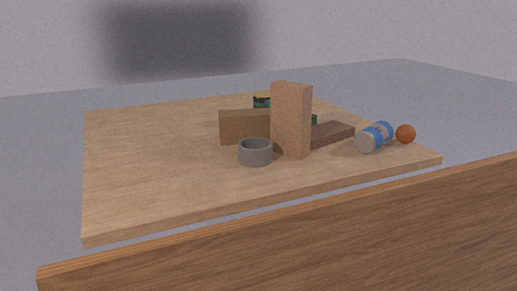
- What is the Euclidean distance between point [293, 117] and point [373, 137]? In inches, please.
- 8.7 inches
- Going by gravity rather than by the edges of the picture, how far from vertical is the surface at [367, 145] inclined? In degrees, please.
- 0 deg
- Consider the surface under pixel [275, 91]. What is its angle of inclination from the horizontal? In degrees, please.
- 90 deg
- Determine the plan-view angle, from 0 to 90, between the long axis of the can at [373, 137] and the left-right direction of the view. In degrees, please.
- 48 deg
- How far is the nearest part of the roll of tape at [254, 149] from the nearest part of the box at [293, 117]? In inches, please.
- 1.1 inches
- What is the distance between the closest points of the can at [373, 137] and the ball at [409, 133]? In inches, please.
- 0.4 inches
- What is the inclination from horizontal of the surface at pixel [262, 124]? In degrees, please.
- 90 deg
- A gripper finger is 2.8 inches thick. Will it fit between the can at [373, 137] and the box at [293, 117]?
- yes
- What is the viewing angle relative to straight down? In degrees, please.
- 67 deg
